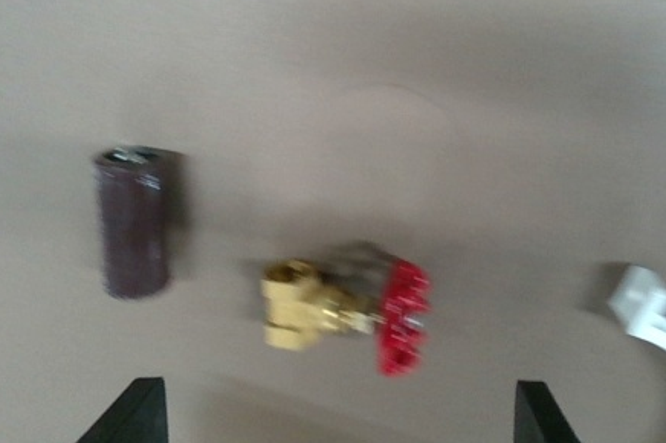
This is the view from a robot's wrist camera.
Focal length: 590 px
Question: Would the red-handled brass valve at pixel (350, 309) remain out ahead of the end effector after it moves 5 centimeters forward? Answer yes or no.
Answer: yes

